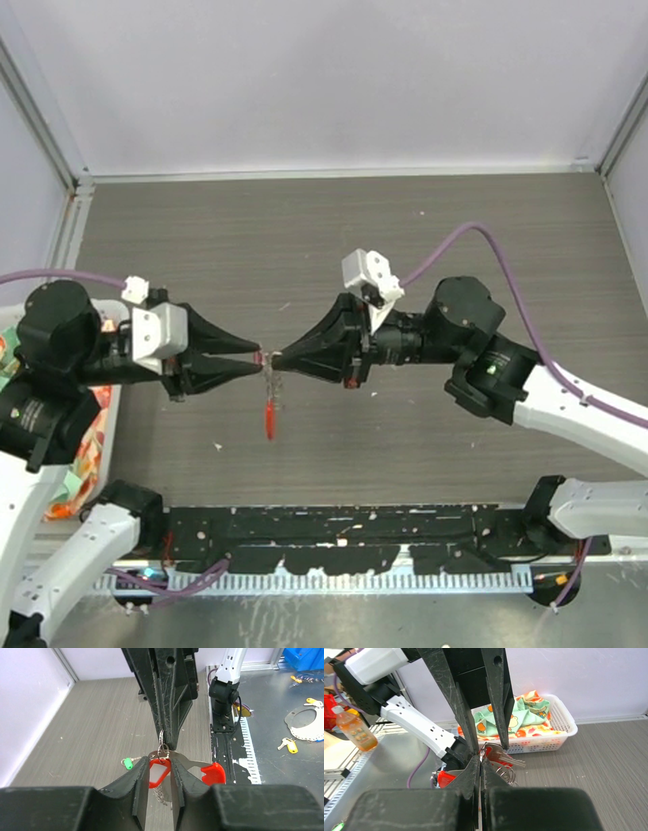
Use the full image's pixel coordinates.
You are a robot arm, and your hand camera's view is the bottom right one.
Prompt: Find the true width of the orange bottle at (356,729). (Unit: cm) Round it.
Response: approx. 8 cm

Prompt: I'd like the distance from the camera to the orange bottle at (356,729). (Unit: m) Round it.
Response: approx. 0.64 m

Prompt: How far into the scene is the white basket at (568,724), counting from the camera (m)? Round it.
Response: approx. 0.53 m

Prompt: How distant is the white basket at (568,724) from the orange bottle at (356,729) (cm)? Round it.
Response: approx. 78 cm

